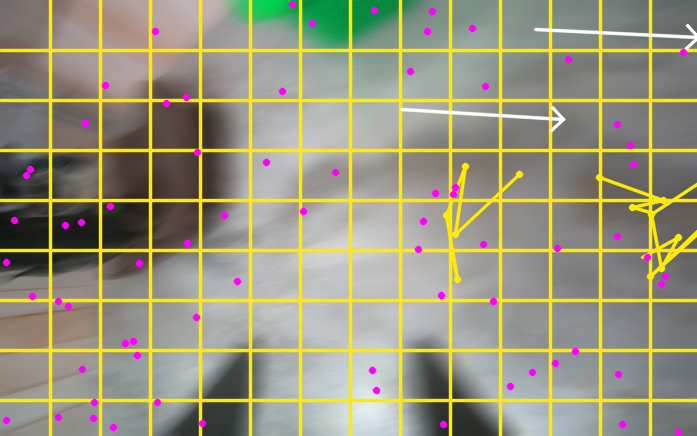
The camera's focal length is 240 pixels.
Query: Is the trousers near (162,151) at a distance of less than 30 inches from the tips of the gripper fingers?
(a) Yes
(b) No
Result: (a) Yes
